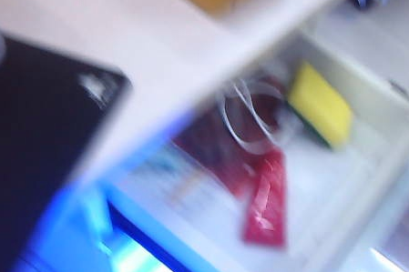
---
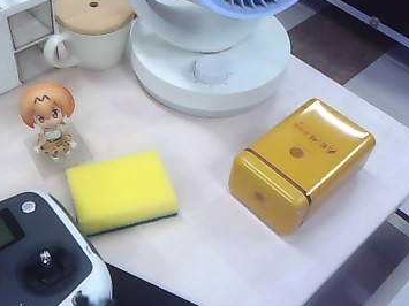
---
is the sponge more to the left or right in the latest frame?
left

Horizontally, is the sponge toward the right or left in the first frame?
right

